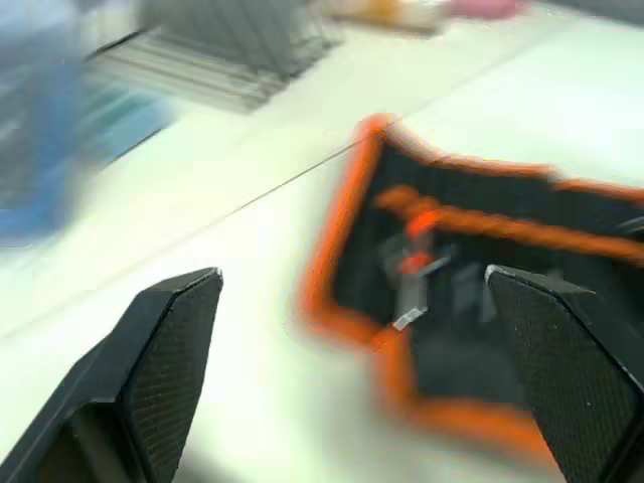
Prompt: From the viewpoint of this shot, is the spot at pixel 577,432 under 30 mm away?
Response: no

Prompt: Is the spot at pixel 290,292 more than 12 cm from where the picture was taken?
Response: yes

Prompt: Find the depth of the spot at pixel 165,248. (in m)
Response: roughly 0.239 m

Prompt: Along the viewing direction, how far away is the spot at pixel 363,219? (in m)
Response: roughly 0.243 m

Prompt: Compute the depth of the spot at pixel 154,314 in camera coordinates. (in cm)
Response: roughly 6.9 cm

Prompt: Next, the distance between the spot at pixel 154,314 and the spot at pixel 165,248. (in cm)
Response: roughly 18.2 cm

